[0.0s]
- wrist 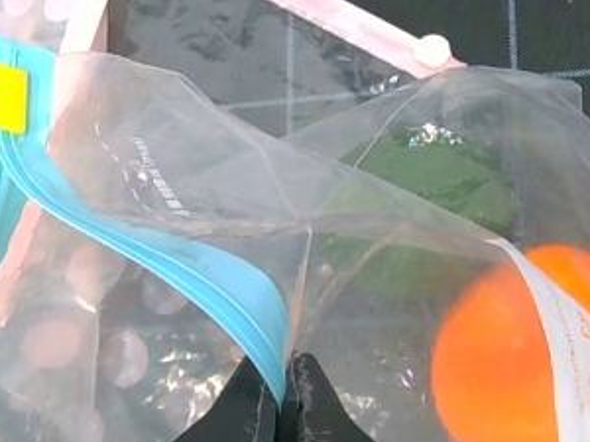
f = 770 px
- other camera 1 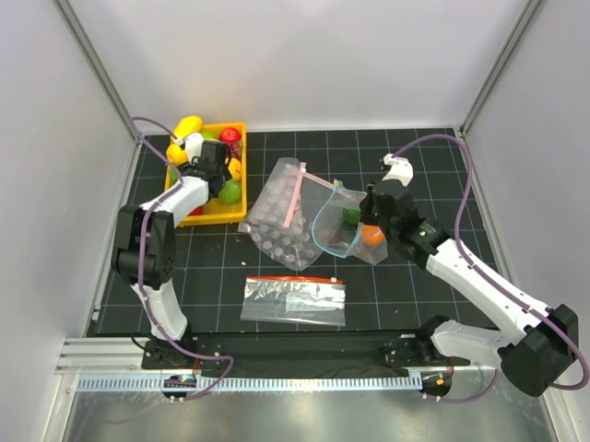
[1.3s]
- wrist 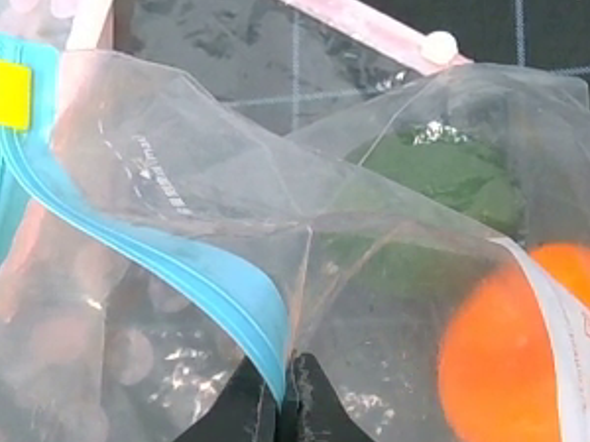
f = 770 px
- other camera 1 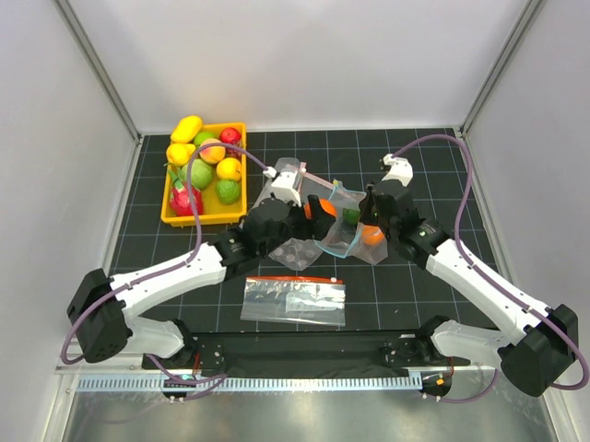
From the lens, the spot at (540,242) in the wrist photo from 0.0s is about 31.2 centimetres away.
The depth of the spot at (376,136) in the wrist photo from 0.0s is 35.0 centimetres.
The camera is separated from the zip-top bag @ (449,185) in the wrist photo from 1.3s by 33.5 centimetres.
